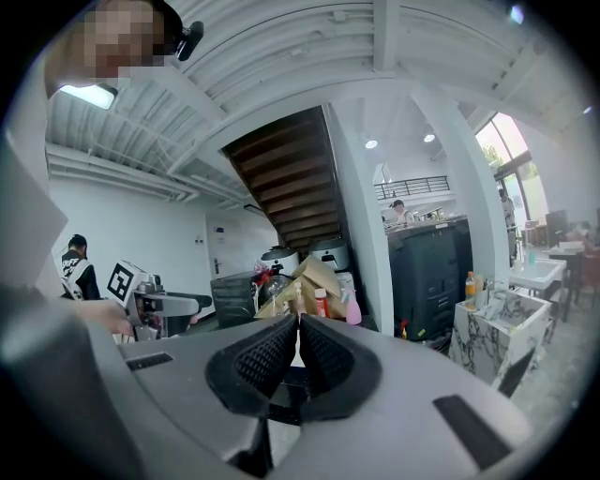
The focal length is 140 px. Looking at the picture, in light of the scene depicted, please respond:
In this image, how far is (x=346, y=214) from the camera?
253.7 cm

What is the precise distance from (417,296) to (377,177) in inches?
227.02

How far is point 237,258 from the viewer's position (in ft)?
10.71

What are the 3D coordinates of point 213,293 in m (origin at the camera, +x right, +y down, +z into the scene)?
(-0.866, 0.503, 1.233)

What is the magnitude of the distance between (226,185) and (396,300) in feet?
10.34

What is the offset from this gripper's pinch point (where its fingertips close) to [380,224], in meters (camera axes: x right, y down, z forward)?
(0.569, -0.186, 0.810)

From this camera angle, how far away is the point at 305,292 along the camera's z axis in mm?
811

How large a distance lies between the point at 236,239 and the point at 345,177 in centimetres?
285.8

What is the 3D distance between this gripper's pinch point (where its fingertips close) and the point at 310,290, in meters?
0.74

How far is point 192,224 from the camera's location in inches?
90.65

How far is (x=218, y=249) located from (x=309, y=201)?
2.17m

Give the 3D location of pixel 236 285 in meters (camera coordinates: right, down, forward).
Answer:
(-0.556, 0.368, 1.147)

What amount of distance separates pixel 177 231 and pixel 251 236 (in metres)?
1.97

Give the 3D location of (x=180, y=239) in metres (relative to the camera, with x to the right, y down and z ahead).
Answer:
(-2.096, -0.067, 2.035)

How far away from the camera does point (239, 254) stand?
10.988ft

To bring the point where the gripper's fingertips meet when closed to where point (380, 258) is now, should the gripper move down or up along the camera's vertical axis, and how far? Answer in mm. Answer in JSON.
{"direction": "down", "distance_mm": 52}

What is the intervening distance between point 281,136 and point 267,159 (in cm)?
35.8

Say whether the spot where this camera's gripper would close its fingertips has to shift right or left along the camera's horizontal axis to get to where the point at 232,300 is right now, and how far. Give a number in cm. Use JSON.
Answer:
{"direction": "left", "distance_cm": 60.2}

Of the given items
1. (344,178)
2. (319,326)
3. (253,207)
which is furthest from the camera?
(253,207)

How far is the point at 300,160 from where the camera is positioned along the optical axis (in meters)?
1.80

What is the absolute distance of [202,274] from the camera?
2.32m

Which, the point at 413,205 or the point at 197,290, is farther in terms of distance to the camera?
the point at 413,205

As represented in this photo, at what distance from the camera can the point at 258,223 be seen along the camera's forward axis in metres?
4.04

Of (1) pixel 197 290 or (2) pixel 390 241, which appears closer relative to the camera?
(2) pixel 390 241

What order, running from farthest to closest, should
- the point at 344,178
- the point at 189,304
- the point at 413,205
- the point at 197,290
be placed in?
the point at 413,205 → the point at 197,290 → the point at 344,178 → the point at 189,304

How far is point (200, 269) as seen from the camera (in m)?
2.30

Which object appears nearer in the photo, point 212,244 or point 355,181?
point 355,181
